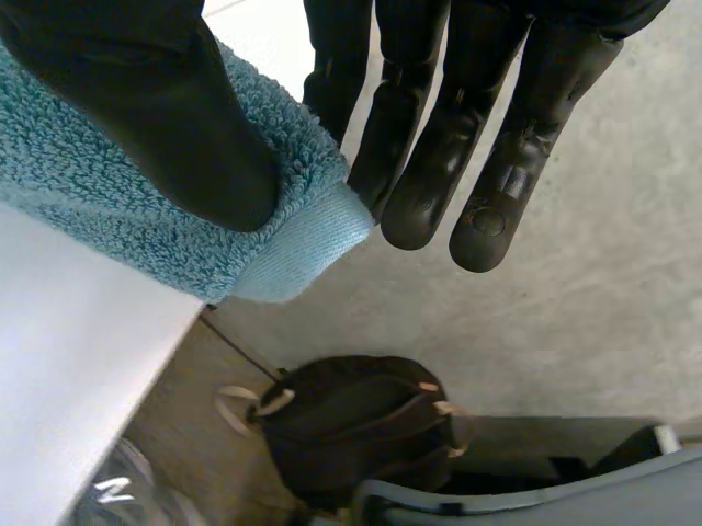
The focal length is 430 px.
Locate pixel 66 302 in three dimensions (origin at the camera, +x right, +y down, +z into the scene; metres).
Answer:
(-0.123, 0.019, 0.187)

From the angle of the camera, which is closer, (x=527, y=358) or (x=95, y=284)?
(x=95, y=284)

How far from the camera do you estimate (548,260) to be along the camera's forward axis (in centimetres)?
76.0

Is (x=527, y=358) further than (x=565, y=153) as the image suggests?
Yes

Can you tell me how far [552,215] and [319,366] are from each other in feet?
2.091

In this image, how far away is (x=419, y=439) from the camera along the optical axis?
0.952 m

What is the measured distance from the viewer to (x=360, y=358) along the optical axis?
103.9cm

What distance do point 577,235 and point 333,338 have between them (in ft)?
1.880

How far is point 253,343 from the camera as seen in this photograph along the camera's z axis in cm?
113.3

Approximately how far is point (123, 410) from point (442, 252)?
26.50 inches

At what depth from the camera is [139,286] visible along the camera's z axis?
0.219 metres

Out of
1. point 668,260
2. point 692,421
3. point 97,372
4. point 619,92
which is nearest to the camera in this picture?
point 97,372

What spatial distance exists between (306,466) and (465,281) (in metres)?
0.585

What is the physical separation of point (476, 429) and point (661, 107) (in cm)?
87.4

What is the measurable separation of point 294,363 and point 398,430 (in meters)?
0.341

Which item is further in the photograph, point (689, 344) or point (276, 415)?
point (276, 415)

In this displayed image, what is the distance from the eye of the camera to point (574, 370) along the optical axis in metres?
0.920

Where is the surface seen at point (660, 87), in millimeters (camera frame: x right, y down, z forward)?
(407, -224, 556)

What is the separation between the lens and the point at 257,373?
1.182 meters

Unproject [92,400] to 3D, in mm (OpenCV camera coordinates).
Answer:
(-111, 62, 187)

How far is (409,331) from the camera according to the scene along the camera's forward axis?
0.960 metres

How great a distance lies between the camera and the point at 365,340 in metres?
1.015

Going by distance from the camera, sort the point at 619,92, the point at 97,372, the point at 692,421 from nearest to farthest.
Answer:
the point at 97,372, the point at 619,92, the point at 692,421
